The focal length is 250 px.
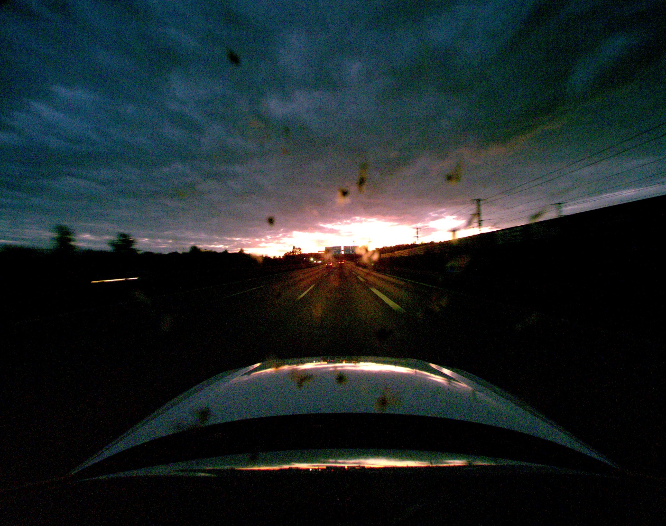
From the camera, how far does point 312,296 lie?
445 inches

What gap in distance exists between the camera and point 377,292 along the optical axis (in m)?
12.0

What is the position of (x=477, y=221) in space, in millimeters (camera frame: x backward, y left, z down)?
(-54106, -30303, -8585)

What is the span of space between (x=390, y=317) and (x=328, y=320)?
5.45 feet

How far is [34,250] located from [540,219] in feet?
201

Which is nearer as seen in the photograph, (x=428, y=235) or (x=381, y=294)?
(x=381, y=294)

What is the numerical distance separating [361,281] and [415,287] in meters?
5.49

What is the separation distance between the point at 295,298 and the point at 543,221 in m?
28.5

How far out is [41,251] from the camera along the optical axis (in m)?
32.5

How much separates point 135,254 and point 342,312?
52.3 m

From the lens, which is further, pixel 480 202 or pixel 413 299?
pixel 480 202

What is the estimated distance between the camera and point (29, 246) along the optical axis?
106 ft

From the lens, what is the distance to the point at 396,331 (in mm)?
5430

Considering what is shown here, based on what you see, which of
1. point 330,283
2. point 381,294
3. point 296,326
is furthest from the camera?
point 330,283

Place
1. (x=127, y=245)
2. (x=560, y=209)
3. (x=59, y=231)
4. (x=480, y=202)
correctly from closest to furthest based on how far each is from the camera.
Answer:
(x=59, y=231) → (x=127, y=245) → (x=480, y=202) → (x=560, y=209)

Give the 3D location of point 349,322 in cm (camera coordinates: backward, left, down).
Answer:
(-617, -29, 149)

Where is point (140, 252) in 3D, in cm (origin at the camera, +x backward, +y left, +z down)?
(-5175, 4092, -179)

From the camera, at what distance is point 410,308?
7.99 metres

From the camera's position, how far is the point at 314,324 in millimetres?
6065

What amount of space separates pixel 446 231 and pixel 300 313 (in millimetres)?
12741

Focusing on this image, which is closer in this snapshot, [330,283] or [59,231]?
[330,283]

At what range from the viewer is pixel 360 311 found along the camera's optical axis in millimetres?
7455

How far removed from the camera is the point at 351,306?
28.1ft
